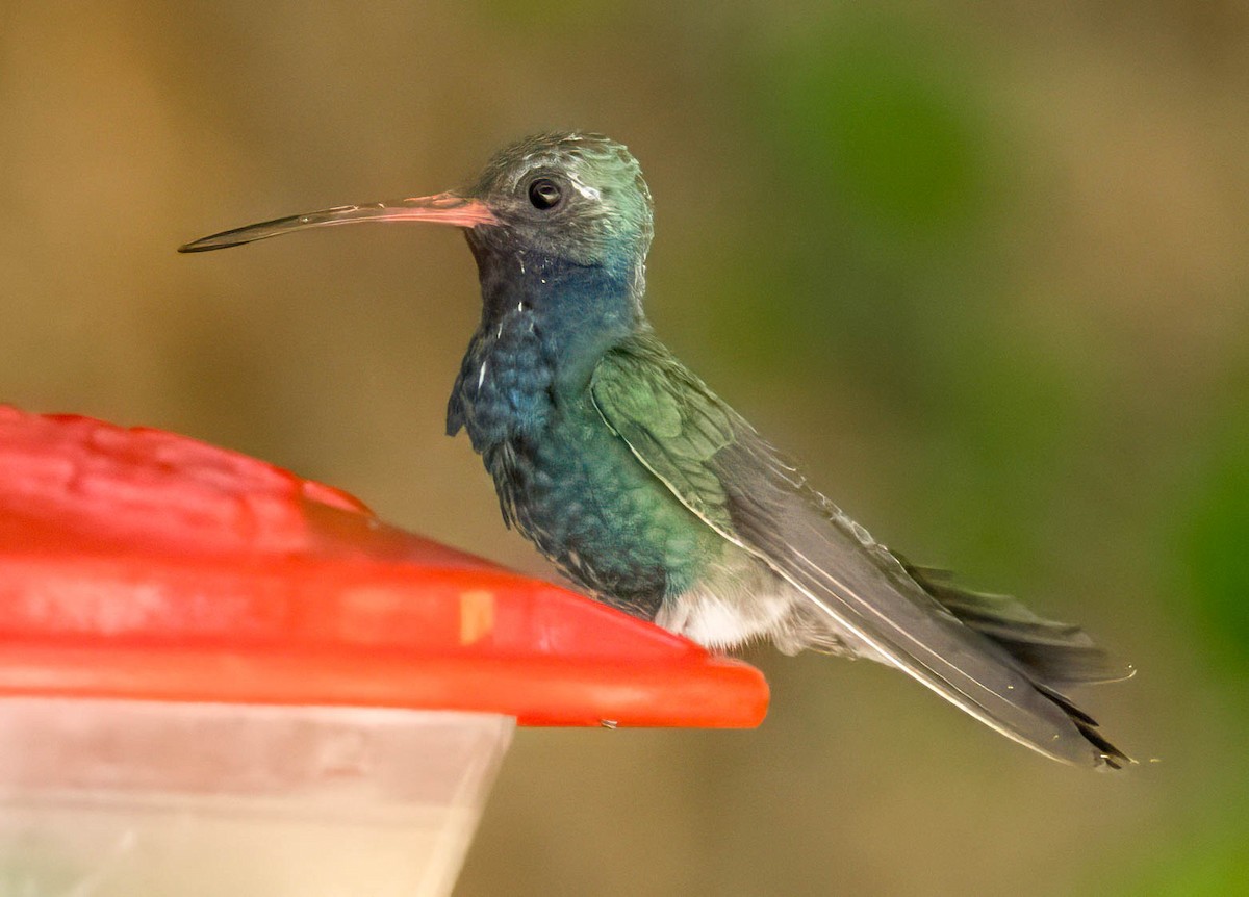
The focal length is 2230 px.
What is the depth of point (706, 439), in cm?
16.0
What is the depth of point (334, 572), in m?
0.110
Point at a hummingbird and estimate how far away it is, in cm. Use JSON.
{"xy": [688, 462], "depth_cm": 15.7}
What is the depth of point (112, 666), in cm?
10.3
